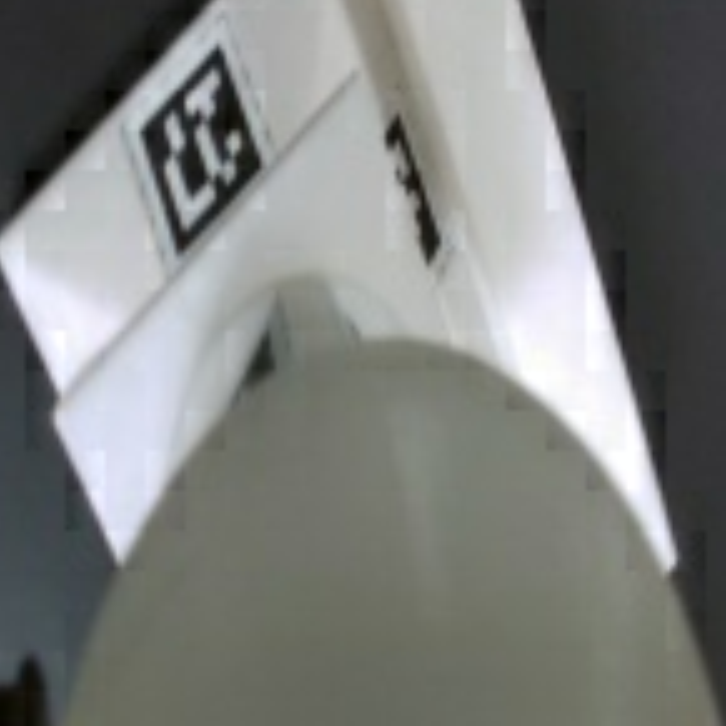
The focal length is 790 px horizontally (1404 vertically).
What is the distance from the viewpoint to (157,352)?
0.118 meters

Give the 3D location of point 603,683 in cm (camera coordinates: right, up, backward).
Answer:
(1.9, -1.4, -6.4)

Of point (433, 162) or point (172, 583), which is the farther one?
point (433, 162)

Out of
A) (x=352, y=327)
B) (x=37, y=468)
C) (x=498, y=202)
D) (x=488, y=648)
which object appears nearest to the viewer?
(x=488, y=648)

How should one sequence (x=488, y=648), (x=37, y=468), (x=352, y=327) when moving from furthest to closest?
(x=37, y=468), (x=352, y=327), (x=488, y=648)

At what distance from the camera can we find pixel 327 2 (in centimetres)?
16.1

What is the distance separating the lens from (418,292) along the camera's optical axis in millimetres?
124

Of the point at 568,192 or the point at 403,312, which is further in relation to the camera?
the point at 568,192

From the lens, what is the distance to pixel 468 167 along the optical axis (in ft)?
0.518

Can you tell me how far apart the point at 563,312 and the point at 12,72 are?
12.1cm

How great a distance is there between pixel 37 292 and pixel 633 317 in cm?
14.4

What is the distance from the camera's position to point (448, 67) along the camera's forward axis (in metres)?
0.154

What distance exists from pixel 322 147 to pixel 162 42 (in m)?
0.069

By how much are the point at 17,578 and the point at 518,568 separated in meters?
0.153

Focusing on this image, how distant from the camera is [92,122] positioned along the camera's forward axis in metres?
0.172

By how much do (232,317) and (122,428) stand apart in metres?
0.019

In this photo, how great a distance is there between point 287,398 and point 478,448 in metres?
0.016

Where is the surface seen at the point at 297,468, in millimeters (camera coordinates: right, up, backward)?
(-5, -5, -66)

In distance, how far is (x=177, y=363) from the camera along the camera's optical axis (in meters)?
0.119

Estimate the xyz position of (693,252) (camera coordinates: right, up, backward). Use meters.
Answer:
(0.086, 0.016, -0.206)

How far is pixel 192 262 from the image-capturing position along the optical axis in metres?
0.118

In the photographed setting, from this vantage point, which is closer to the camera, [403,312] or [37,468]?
[403,312]

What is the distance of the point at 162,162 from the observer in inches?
6.28
